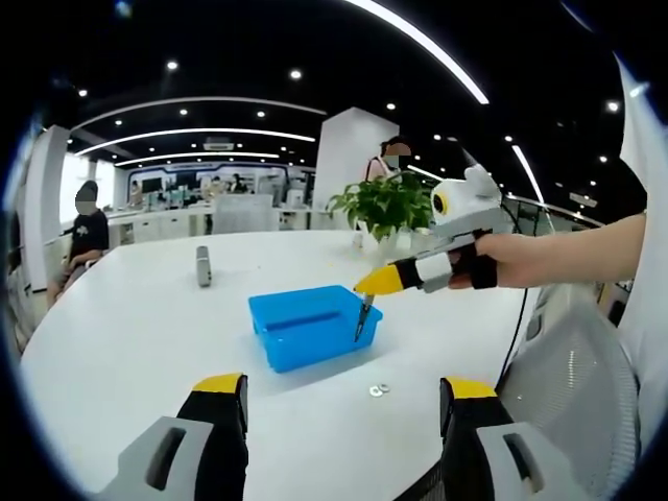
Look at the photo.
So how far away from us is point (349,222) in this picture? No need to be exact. 0.86 meters.
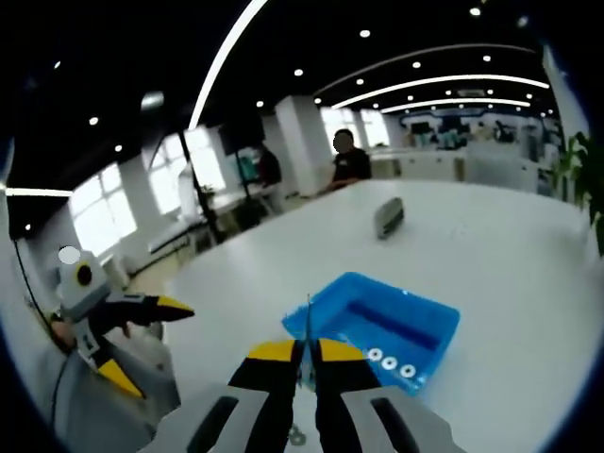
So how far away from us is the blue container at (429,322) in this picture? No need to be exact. 0.18 meters.
